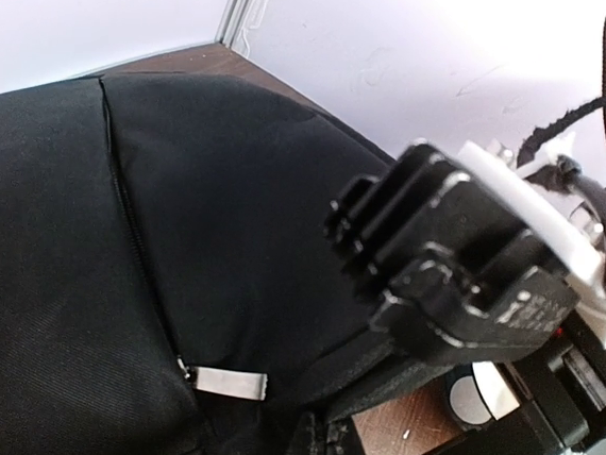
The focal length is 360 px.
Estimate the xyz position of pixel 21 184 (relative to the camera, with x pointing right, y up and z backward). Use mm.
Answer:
(-131, 21, -132)

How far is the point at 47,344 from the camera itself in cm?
9.8

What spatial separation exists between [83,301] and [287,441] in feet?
0.280

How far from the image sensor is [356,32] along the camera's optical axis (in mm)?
515

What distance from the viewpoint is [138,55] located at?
1.489ft

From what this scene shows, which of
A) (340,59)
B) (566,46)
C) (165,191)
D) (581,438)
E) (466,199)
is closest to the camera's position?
(466,199)

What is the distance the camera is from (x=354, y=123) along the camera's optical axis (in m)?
0.599

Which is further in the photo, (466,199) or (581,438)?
(581,438)

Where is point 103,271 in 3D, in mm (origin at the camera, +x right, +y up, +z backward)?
(-75, -16, -121)

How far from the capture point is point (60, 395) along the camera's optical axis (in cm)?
9.0

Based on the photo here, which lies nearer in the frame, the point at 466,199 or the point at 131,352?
the point at 466,199

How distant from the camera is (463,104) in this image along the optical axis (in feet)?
1.616

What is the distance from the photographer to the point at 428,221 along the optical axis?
47 mm

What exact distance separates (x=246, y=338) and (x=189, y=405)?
0.029 m

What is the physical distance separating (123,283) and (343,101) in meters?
0.543

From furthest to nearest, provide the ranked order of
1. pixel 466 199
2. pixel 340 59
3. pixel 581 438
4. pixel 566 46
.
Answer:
pixel 340 59
pixel 566 46
pixel 581 438
pixel 466 199

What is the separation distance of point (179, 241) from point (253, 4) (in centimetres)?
59.4

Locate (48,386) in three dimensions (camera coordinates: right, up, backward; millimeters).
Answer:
(-86, -51, -91)

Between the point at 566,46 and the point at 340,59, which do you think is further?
the point at 340,59

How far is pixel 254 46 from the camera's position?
24.14 inches

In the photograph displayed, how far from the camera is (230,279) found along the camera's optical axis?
122mm

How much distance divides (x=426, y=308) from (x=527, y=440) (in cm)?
7.6

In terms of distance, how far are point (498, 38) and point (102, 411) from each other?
0.577 metres
